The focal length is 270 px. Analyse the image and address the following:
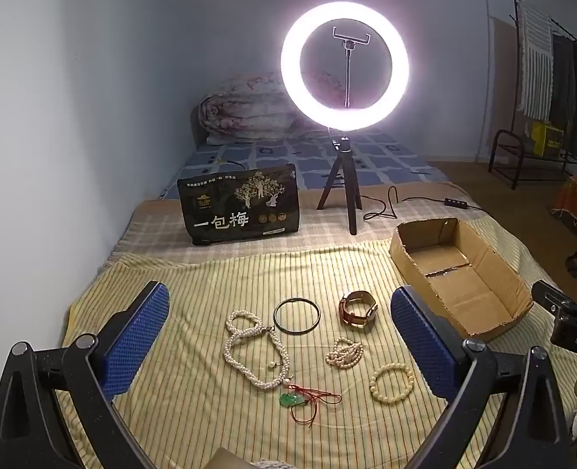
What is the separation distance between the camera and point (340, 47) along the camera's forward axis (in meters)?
1.391

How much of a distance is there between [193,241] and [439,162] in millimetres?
2037

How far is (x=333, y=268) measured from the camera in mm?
481

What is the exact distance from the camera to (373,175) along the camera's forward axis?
2.868ft

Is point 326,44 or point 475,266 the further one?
point 326,44

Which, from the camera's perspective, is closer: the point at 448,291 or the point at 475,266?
the point at 448,291

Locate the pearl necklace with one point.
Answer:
(242, 349)

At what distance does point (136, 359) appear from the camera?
79mm

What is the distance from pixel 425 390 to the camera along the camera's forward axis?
0.273 m

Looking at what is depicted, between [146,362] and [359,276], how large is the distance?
1.226 feet

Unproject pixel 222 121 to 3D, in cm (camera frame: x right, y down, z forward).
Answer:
(-30.8, -52.9, 116.1)

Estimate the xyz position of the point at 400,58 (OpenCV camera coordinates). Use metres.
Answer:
(0.230, -0.341, 0.416)

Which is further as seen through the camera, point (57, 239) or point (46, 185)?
point (57, 239)

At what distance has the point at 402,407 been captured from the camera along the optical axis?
0.260 m

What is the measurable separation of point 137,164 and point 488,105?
2.526 m

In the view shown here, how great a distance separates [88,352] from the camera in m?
0.060

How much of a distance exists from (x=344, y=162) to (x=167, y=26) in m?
0.893

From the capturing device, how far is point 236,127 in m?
1.192
